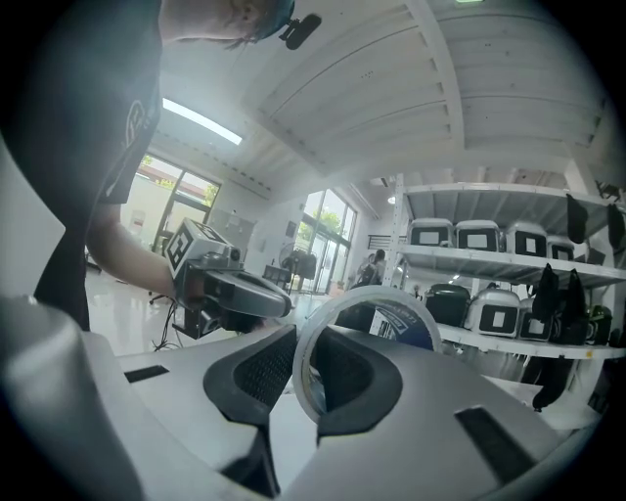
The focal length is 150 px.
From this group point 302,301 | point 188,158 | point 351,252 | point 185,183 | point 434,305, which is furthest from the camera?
point 351,252

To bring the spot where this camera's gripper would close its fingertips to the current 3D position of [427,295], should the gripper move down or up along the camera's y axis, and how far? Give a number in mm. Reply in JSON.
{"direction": "down", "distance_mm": 225}

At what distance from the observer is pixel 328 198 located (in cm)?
524.8

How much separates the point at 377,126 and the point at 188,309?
215.8 cm

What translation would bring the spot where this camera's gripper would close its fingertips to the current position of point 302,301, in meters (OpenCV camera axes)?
(-0.269, 1.350, 4.014)

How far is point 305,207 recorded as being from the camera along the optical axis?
4.665 m

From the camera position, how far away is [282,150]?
2104 millimetres

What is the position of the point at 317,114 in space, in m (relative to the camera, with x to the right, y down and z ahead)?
(0.059, -1.636, 1.386)

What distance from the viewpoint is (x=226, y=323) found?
176 mm

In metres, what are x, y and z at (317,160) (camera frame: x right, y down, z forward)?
(0.080, -1.472, 2.156)

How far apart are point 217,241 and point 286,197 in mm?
3233

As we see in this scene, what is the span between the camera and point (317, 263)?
522.4cm

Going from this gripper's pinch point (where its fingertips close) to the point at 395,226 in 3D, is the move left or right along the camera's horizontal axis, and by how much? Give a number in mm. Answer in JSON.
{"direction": "right", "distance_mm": 554}

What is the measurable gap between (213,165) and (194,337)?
359.1cm

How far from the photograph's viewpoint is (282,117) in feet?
4.926

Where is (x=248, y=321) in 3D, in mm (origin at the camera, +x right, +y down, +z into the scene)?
(-85, 92, 181)

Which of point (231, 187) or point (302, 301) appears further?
point (302, 301)

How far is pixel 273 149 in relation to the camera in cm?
210.6

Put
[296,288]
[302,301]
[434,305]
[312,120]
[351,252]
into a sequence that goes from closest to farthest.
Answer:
[434,305] → [312,120] → [302,301] → [296,288] → [351,252]

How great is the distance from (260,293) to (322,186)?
2592 mm

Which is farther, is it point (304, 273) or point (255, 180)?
point (304, 273)

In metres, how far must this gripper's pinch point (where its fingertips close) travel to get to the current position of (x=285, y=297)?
0.058

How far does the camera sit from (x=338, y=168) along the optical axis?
7.055ft

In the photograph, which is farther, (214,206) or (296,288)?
(296,288)

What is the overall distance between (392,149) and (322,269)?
4513mm

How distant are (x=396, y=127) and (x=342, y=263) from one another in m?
5.229

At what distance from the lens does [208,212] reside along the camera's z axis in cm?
292.0
